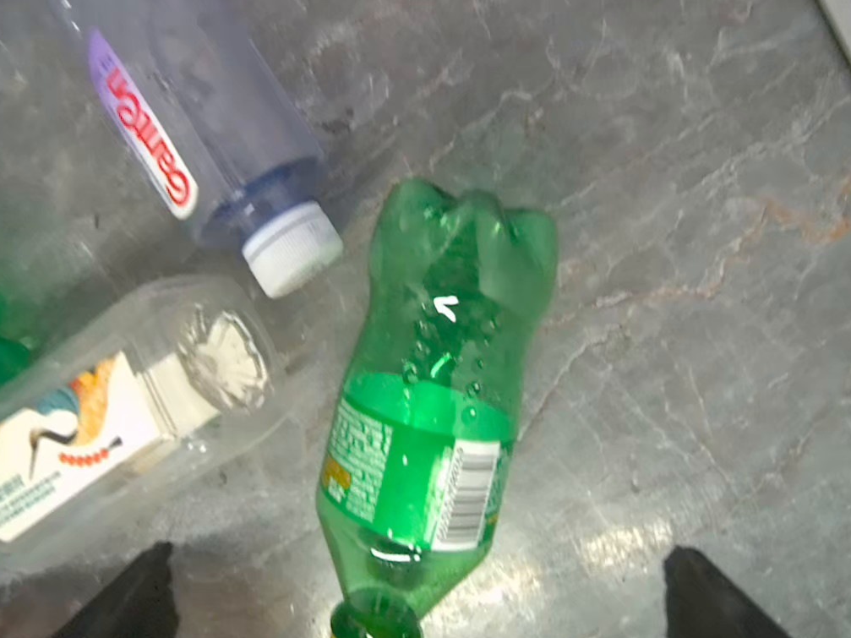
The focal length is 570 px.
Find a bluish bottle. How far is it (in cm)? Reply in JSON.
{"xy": [150, 33], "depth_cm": 18.7}
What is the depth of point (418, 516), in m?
0.167
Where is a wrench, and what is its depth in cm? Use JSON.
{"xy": [838, 4], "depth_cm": 21.1}
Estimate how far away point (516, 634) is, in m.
0.222
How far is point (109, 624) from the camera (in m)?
0.080
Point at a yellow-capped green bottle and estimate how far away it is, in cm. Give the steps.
Location: (429, 417)
Edges: (330, 430), (508, 471)
Span in pixels = sqrt((508 - 330)^2 + (471 - 430)^2) = 183 px
Actual span: about 5.7 cm
Distance = focal length * actual span / span in pixels = 570 * 5.7 / 183 = 17.8 cm
